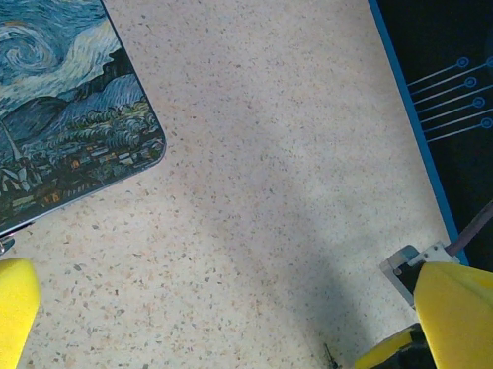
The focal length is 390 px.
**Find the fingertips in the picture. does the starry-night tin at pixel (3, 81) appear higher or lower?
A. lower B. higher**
B

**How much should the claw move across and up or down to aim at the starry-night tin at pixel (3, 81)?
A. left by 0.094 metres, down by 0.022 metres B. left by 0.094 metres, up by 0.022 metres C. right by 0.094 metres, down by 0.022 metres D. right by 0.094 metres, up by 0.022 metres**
B

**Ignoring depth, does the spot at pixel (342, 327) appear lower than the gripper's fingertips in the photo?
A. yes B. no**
A

